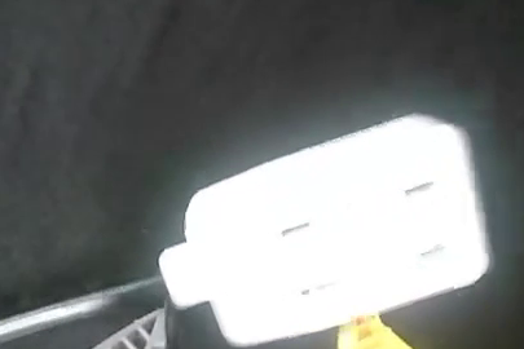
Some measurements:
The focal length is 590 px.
1. Tell me how long the white rectangular socket block at column 338, row 234 is, end to end. Use cm.
approximately 5.8 cm
2. What's the range from the camera to the white rectangular socket block at column 338, row 234 (cm)?
approximately 10.2 cm
3. Planning a pinch grasp on the white rectangular socket block at column 338, row 234: how wide is it (cm)?
approximately 3.2 cm
